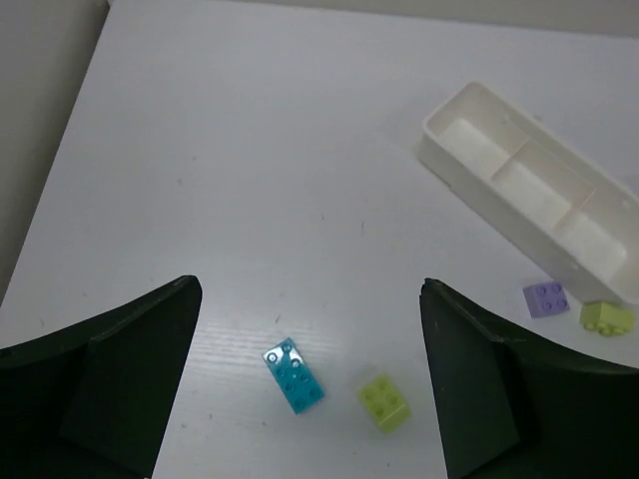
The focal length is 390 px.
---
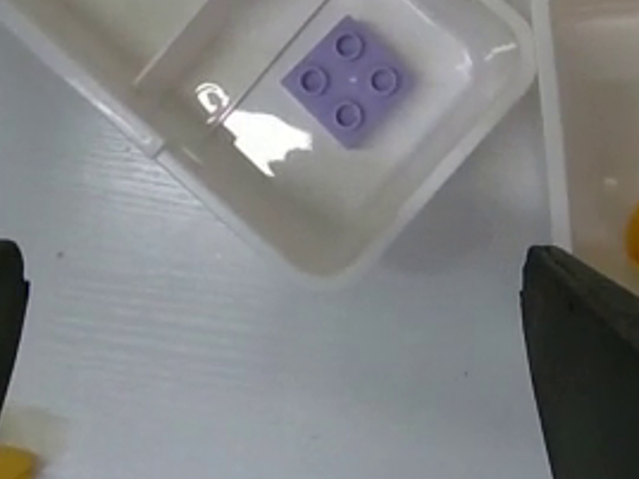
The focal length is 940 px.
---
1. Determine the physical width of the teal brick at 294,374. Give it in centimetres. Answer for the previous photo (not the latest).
Approx. 3 centimetres.
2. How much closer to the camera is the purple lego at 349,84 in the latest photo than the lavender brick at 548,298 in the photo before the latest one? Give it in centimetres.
8 centimetres.
